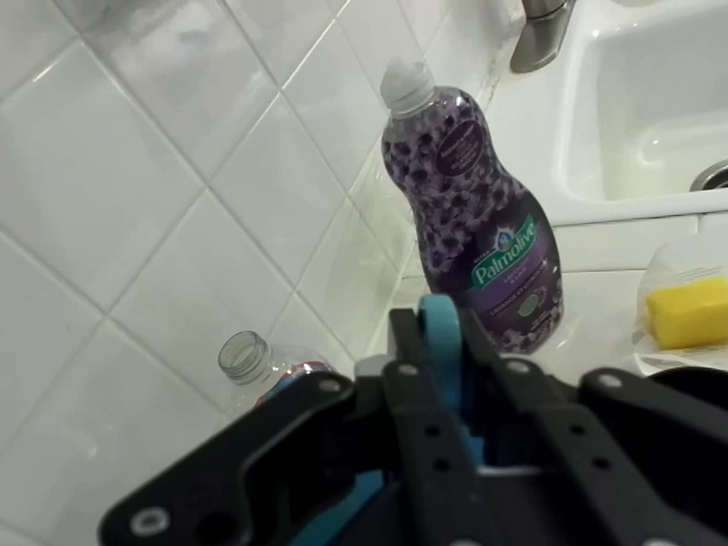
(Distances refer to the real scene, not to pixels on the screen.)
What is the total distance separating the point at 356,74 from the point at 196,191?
22.3cm

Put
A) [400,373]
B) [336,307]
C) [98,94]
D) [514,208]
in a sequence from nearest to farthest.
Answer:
[400,373] → [98,94] → [514,208] → [336,307]

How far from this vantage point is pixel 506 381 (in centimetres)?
12.3

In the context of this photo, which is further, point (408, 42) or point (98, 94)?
point (408, 42)

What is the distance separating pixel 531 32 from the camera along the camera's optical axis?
29.96 inches

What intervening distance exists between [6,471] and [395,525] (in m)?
0.27

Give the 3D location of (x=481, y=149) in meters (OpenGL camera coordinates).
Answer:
(0.070, 0.075, -0.339)

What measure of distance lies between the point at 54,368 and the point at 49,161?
0.11 meters

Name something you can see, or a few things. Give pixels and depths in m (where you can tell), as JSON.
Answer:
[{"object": "clear open water bottle", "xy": [244, 356]}, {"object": "purple soap bottle", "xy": [475, 221], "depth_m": 0.362}, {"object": "blue cup", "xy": [339, 510]}]

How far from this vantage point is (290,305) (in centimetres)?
44.1

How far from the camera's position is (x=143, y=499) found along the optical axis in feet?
0.28

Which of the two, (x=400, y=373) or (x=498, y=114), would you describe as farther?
(x=498, y=114)

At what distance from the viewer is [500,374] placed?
126 mm

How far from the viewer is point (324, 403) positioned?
0.11 meters

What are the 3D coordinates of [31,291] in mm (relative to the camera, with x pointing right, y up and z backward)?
(-173, -10, -280)

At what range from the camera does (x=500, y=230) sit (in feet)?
1.23

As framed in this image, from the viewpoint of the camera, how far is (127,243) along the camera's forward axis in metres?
0.33

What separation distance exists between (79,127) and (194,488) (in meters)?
0.28
